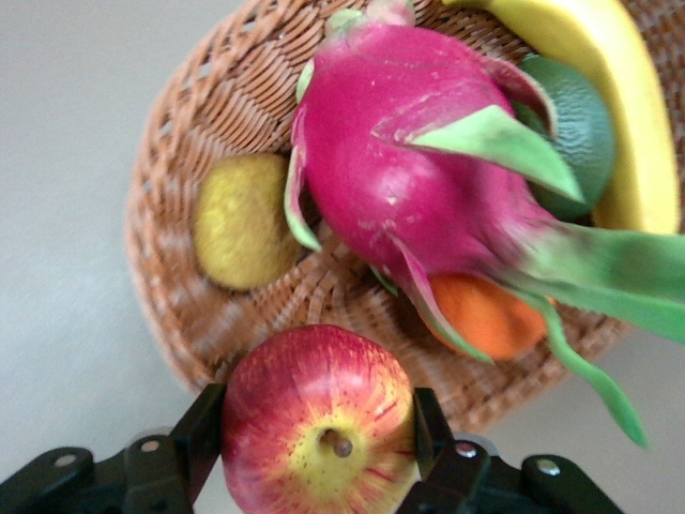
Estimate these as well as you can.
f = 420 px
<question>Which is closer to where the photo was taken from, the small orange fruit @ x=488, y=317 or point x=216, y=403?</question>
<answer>Point x=216, y=403</answer>
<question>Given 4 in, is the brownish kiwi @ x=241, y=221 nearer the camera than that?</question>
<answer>No</answer>
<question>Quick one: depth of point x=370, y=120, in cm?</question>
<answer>About 15.7 cm</answer>
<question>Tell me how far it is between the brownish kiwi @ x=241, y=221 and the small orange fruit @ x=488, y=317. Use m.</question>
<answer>About 0.130 m</answer>
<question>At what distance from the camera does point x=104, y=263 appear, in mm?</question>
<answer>About 252 mm</answer>
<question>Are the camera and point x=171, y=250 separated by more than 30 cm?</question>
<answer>No</answer>
